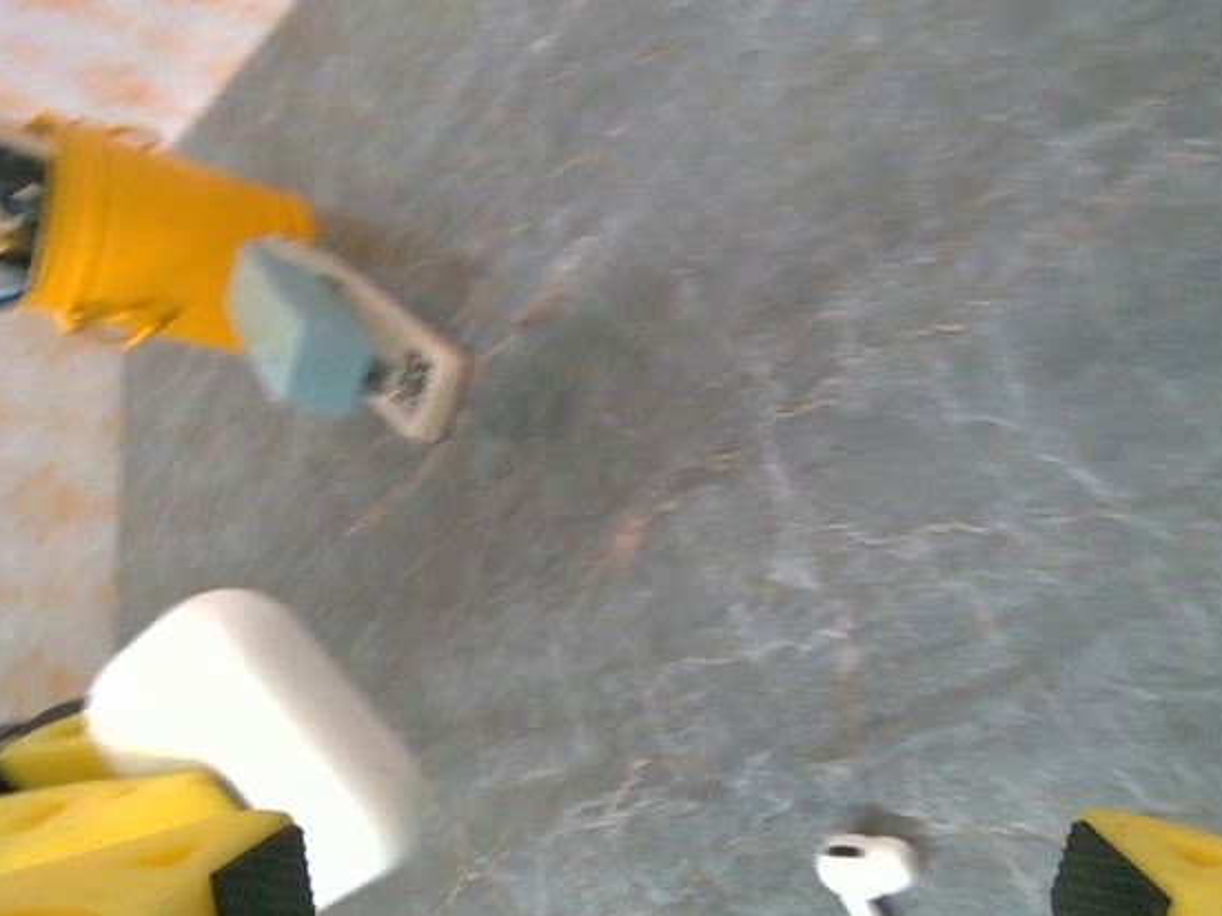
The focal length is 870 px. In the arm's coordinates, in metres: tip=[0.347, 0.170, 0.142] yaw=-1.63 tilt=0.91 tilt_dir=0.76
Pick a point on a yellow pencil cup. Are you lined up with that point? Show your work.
Yellow pencil cup: pixel (145, 227)
Going straight down, the gripper lands at: (1087, 740)
Error right in the picture ≈ -0.370 m
Error up in the picture ≈ 0.204 m
Picture right, in the arm's axes = (cos(yaw), sin(yaw)) = (cos(-1.63), sin(-1.63)) = (-0.059, -0.998)
Picture up, in the arm's axes = (-sin(yaw), cos(yaw)) = (0.998, -0.059)
Move = error right × picture right + error up × picture up = -0.370 × (-0.059, -0.998) + 0.204 × (0.998, -0.059) = (0.225, 0.357) m
Goal = tip + move = (0.347, 0.170) + (0.225, 0.357) = (0.572, 0.527) m
Distance to move = √(0.225² + 0.357²) = 0.422 m
Lined up (within 0.02 m)? 0.422 ≥ 0.02, so no
